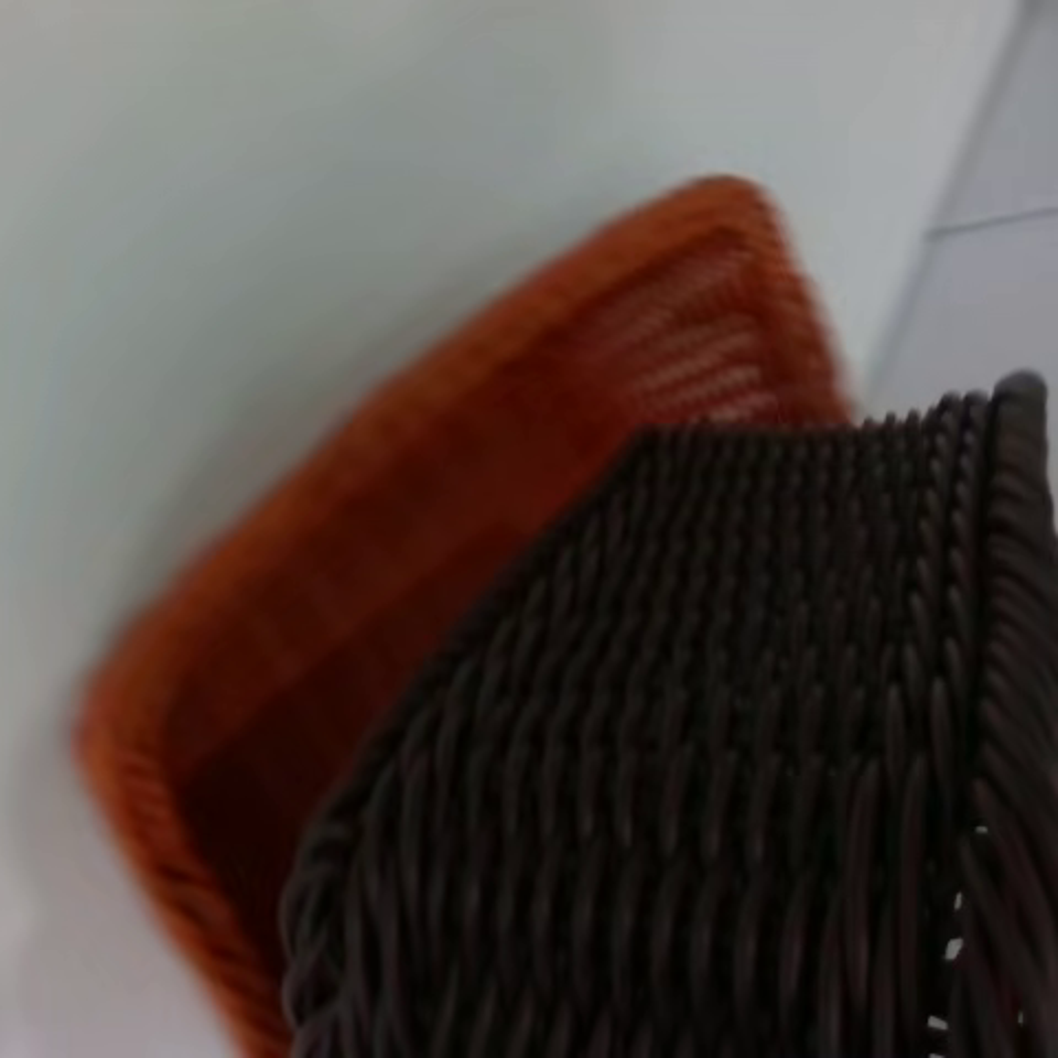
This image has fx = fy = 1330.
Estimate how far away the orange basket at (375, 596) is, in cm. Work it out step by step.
Real span ≈ 30.3 cm
Edge pixels: (152, 902), (768, 202)
Span in pixels = √((768 − 152)² + (902 − 202)²) = 932 px
Distance = focal length × real span ÷ span in pixels = 1330 × 30.3 ÷ 932 = 43.2 cm
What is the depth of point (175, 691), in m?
0.38
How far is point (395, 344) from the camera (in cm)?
45.0
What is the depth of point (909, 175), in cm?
64.3
